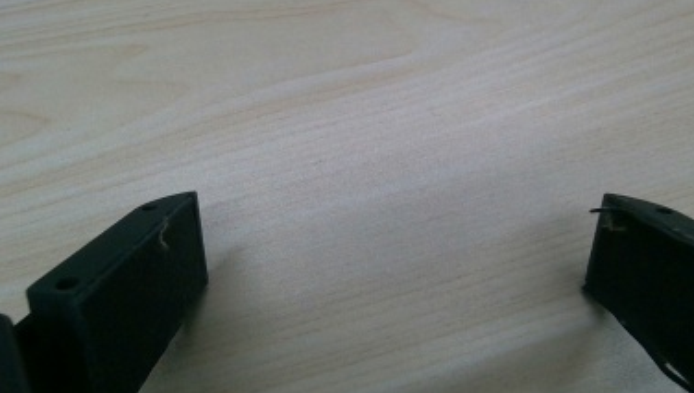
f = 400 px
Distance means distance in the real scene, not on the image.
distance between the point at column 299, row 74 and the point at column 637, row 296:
5 in.
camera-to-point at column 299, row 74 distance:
6 in.
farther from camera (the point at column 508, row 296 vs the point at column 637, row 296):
The point at column 508, row 296.
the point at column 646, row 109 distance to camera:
6 in.
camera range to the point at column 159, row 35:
6 in.
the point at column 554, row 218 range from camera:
5 in.
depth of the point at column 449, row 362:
5 in.
